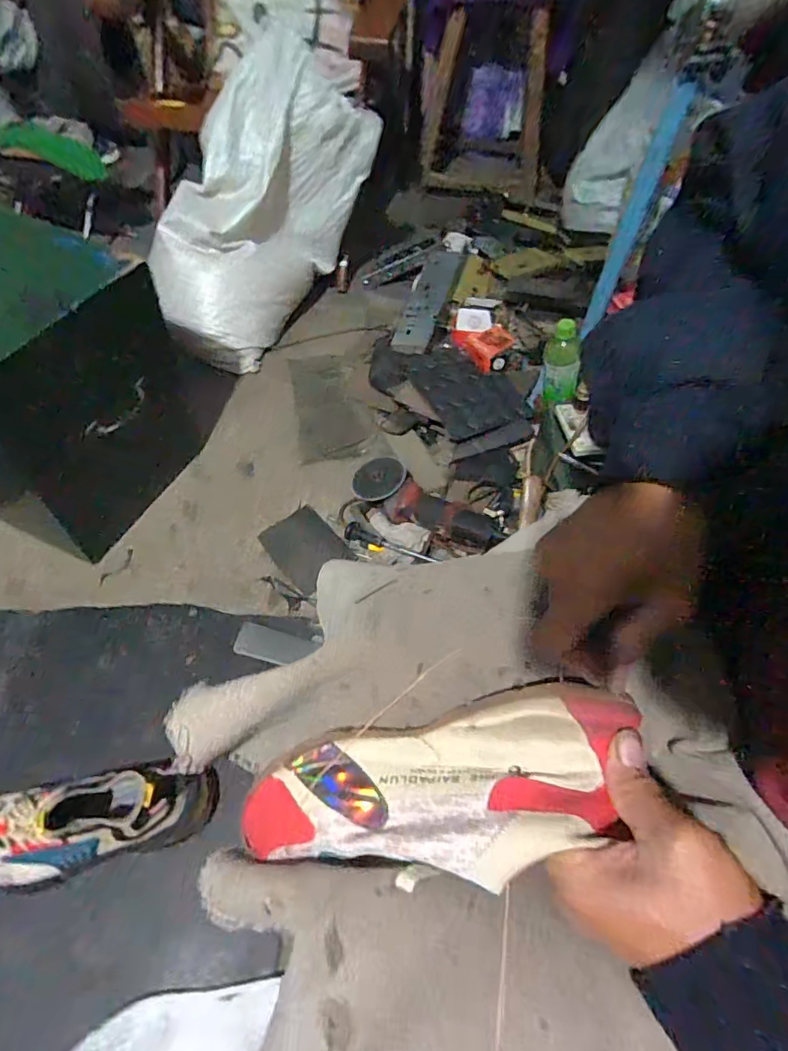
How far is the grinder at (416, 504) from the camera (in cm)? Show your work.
Edges: (358, 469), (489, 548)
Real size ≈ 26.3 cm
Size in the image = √((489 − 358)² + (548 − 469)²) = 153 px
Focal length ≈ 520 px
Depth = focal length × real size / size in the image = 520 × 26.3 / 153 = 89.4 cm
